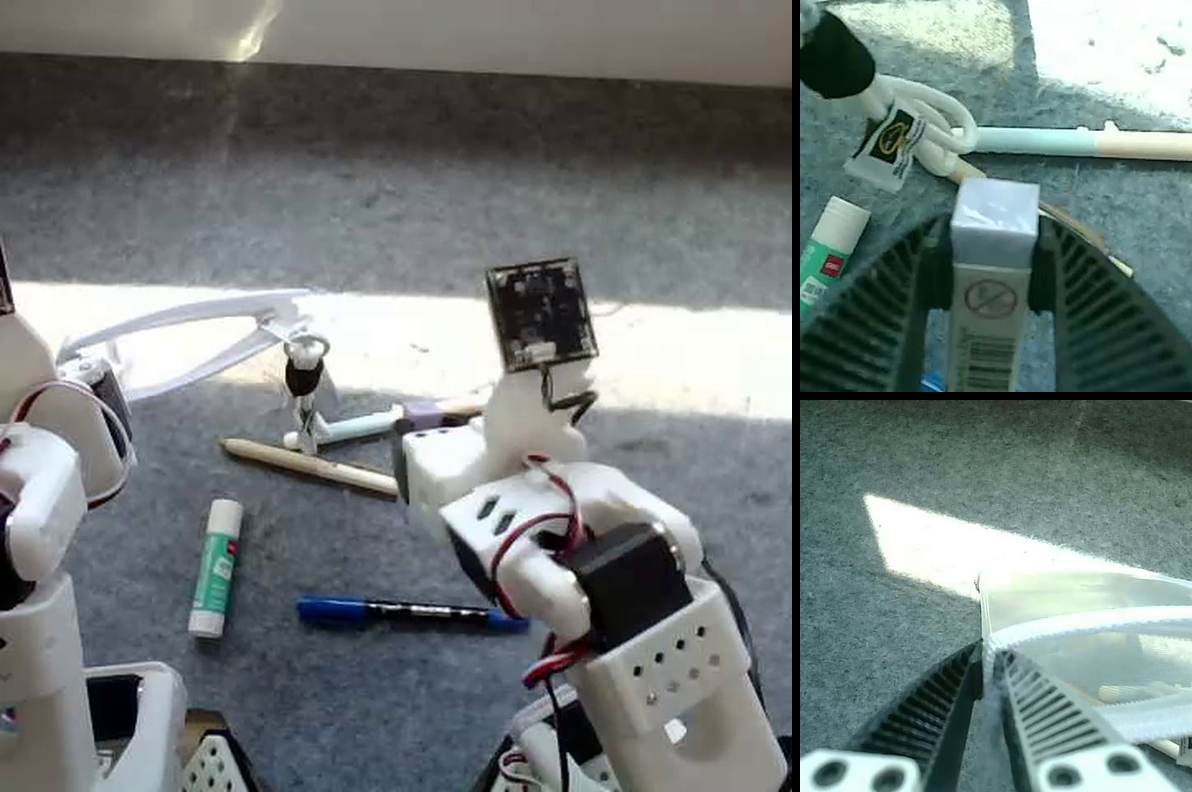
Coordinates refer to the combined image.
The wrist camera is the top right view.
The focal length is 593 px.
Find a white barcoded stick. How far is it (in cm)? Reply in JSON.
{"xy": [984, 325], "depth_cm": 12.4}
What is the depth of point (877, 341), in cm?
8.9
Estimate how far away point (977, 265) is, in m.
0.119
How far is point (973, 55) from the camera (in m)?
0.302
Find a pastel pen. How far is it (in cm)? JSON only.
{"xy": [1114, 144], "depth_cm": 26.2}
